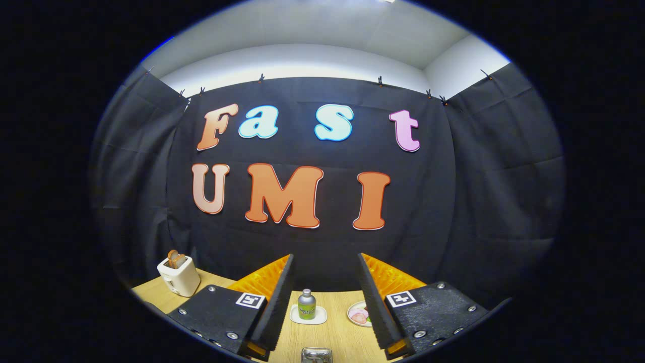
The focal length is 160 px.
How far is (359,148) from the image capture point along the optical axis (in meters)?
0.743

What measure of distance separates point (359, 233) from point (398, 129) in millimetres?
627

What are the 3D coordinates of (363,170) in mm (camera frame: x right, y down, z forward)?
(171, -93, 742)

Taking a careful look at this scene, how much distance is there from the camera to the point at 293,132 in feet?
2.427

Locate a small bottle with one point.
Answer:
[306,304]

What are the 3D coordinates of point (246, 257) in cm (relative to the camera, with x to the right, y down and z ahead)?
(-43.0, 42.7, 73.7)

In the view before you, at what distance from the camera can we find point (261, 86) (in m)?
0.749

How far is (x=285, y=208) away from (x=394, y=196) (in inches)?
20.32

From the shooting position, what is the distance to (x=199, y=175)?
0.723 metres

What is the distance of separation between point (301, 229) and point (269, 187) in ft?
0.865

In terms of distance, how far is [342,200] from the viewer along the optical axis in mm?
740

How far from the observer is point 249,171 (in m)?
0.729

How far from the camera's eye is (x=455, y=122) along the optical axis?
0.707 metres

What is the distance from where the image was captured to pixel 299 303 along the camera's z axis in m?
0.409

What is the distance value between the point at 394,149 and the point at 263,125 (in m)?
0.669
